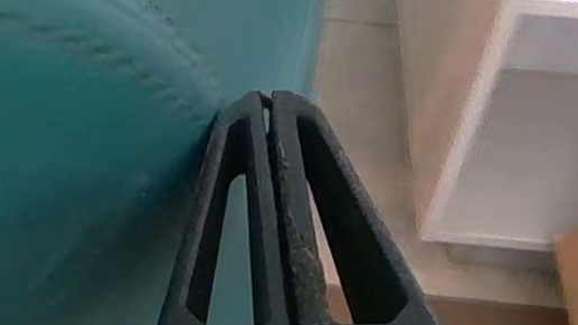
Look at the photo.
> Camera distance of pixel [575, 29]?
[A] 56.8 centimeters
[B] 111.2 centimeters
[B] 111.2 centimeters
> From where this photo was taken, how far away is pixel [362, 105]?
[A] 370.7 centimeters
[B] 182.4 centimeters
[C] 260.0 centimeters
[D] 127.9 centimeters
[D] 127.9 centimeters
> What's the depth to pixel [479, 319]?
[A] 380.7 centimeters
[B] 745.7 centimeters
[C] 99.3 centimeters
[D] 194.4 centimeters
[C] 99.3 centimeters
